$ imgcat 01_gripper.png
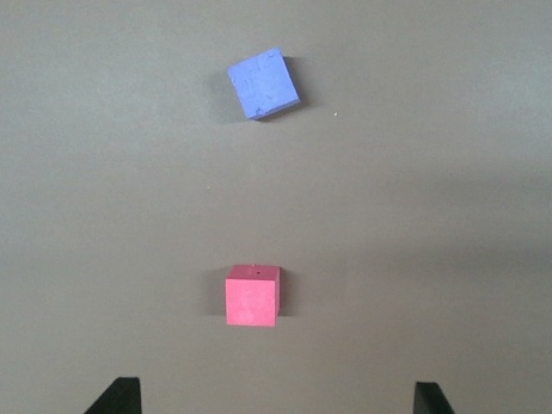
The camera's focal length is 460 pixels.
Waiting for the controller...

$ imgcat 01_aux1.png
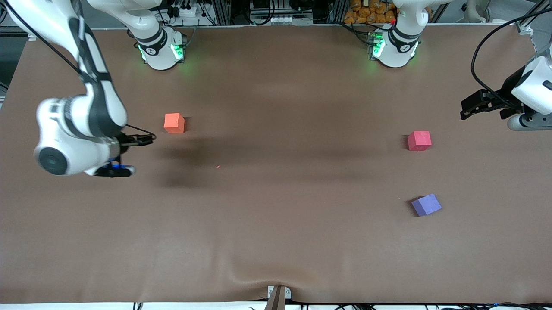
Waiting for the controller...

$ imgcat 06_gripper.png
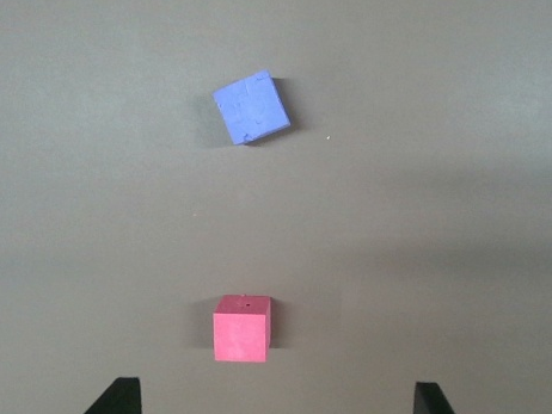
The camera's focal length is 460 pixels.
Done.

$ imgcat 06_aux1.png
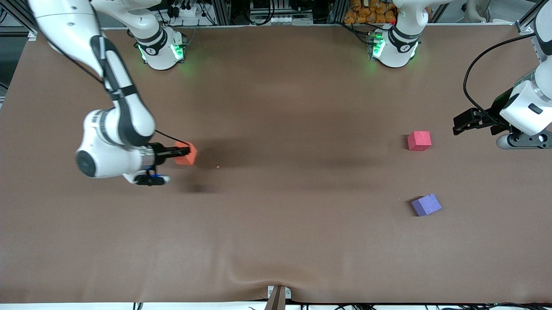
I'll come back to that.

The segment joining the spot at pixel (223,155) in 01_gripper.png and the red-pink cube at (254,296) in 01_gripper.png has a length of 17.9 centimetres.
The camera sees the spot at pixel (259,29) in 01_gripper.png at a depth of 56.1 centimetres.
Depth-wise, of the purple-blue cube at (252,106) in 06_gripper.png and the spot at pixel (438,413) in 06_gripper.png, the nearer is the spot at pixel (438,413) in 06_gripper.png.
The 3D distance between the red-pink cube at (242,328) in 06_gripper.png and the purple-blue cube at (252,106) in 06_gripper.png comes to 24.4 centimetres.
